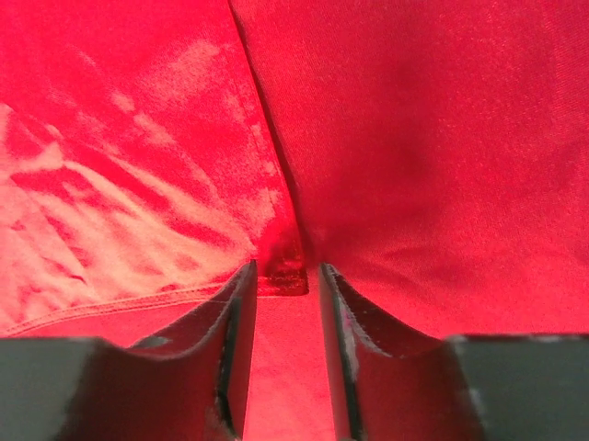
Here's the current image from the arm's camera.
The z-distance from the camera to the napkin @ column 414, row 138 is 12 centimeters.
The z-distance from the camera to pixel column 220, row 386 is 6 centimeters.
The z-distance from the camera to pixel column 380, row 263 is 14 centimeters.
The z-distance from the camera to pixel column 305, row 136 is 13 centimeters.
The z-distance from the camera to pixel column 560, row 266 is 12 centimeters.
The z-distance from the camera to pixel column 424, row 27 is 11 centimeters.
